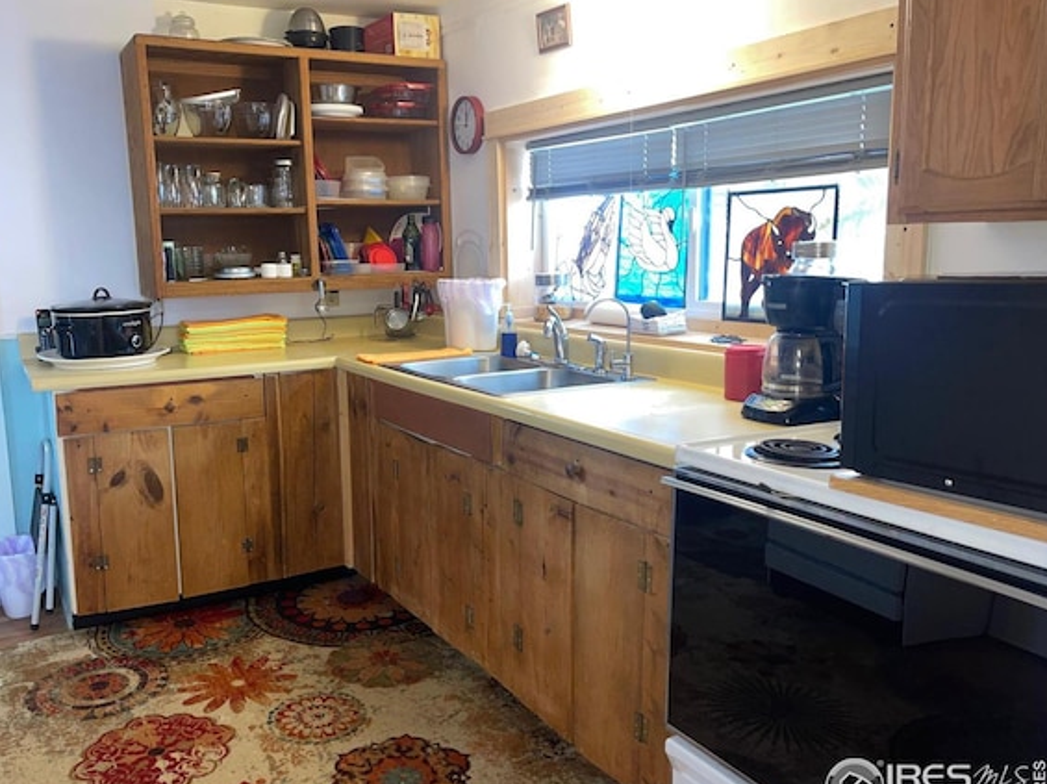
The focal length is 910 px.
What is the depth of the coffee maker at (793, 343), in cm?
193.5
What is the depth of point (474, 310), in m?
3.260
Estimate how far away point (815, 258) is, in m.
2.068
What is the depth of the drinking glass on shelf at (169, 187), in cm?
331.1
